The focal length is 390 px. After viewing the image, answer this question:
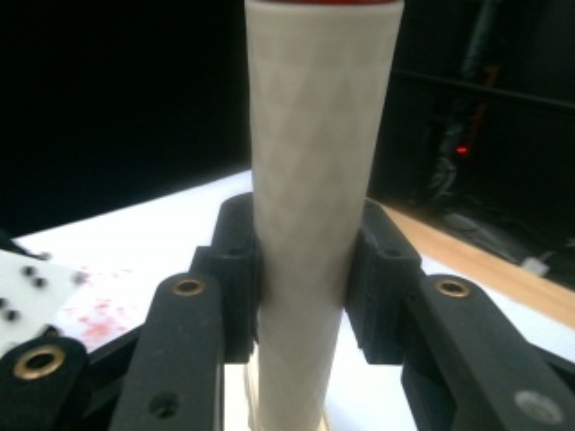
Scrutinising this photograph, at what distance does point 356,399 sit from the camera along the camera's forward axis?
0.28 metres

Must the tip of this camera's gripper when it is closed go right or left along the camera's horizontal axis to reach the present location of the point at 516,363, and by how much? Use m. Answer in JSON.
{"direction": "right", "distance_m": 0.029}

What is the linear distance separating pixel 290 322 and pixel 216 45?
1.05 meters

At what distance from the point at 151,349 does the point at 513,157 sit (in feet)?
6.35

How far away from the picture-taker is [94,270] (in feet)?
1.24

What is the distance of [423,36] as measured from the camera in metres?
1.60

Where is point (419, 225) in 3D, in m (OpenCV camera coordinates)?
(0.180, 0.013, 0.545)

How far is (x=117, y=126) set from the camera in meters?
0.89

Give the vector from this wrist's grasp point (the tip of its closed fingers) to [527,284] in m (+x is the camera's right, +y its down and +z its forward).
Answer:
(0.264, 0.071, 0.336)

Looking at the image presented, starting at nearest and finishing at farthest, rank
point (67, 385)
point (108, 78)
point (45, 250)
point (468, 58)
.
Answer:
point (67, 385)
point (45, 250)
point (108, 78)
point (468, 58)

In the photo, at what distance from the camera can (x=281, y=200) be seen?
0.08 metres

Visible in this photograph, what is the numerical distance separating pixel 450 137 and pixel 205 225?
164.1 centimetres

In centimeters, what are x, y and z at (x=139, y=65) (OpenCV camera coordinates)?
(-34.0, -34.4, 87.4)

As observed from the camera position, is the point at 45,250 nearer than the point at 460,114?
Yes

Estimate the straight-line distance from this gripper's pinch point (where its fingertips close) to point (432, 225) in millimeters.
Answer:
1891

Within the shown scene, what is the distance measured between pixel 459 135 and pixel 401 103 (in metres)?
0.61

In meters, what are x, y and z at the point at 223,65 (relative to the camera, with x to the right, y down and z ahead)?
(-0.174, -0.407, 1.049)

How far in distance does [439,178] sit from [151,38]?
4.658 ft

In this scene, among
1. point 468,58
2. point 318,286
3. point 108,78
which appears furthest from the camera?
point 468,58

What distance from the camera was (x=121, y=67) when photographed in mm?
845

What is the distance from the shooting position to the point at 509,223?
177.8cm

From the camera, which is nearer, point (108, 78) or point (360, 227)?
point (360, 227)

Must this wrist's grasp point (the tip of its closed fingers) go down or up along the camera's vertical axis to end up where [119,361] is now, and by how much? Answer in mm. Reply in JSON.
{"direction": "down", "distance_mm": 19}

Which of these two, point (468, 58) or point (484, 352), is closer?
point (484, 352)

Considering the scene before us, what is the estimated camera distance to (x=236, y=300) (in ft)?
0.26

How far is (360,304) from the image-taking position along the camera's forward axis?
0.276 ft

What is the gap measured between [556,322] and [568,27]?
1594 mm
